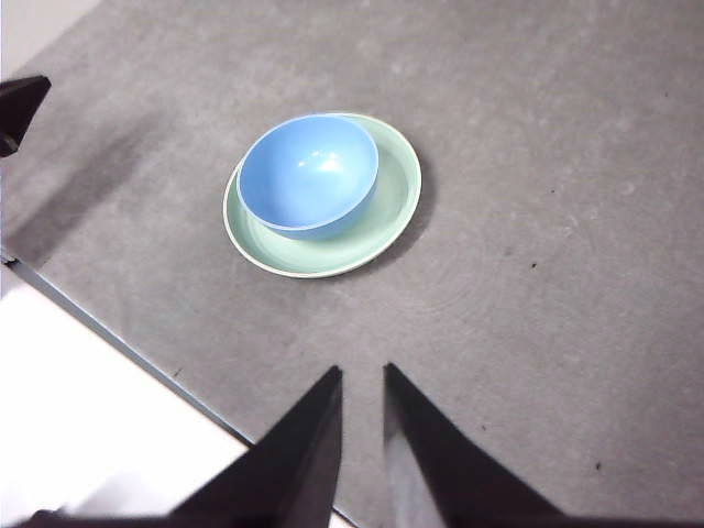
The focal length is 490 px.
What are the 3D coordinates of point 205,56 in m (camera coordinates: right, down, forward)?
(-0.206, -0.273, 0.659)

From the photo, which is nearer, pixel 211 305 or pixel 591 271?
pixel 591 271

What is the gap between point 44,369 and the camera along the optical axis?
18.39 inches

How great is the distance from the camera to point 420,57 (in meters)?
0.589

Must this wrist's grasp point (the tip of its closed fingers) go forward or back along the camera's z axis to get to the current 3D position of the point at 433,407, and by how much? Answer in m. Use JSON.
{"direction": "back", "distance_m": 0.026}

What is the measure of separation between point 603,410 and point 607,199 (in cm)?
19.3

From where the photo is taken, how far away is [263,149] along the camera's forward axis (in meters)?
0.484

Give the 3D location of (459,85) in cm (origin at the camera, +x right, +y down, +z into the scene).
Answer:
(11.0, -19.9, 55.7)

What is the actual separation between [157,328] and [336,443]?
1.337 feet

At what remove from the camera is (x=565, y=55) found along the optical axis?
55.0 cm

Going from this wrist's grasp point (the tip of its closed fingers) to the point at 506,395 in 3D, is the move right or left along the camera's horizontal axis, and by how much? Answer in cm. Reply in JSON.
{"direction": "right", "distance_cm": 11.2}

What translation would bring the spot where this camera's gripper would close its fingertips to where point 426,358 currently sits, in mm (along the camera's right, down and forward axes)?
(53, 49, 287)

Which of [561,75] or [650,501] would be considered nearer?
[650,501]

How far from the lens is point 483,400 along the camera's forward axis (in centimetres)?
38.7

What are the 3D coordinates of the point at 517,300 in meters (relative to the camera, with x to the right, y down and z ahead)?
(0.133, 0.032, 0.421)

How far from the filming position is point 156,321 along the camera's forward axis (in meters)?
0.473

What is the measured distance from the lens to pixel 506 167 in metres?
0.490

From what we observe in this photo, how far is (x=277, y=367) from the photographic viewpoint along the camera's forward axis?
16.87 inches

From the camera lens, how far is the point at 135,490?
39.8cm

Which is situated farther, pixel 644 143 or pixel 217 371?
pixel 644 143

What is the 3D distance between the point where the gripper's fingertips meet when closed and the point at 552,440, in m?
0.297

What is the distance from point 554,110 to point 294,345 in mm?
356

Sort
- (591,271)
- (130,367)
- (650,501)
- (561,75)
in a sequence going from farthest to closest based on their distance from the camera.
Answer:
(561,75) → (130,367) → (591,271) → (650,501)

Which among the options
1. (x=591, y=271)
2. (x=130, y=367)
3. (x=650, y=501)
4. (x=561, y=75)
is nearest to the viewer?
(x=650, y=501)

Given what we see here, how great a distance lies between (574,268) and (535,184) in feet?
0.312

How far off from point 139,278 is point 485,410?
1.160ft

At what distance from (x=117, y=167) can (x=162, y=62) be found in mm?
180
